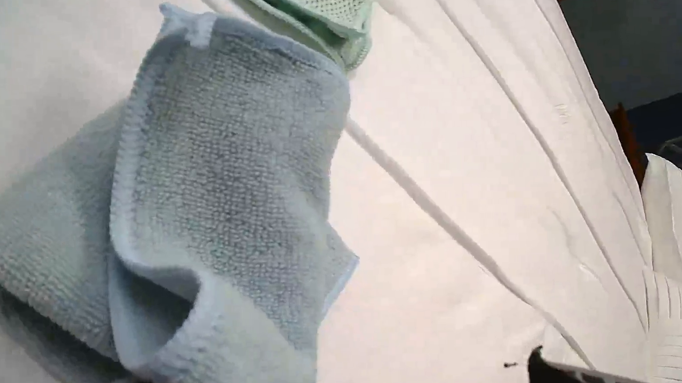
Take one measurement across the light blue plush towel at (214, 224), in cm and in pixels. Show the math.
True size ≈ 12.1 cm
Edges: (47, 157), (346, 278)
Apparent size = sqrt((346 - 47)^2 + (278 - 157)^2) = 323 px
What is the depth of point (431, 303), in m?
0.27
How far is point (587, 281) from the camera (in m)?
0.58
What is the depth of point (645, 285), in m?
1.01
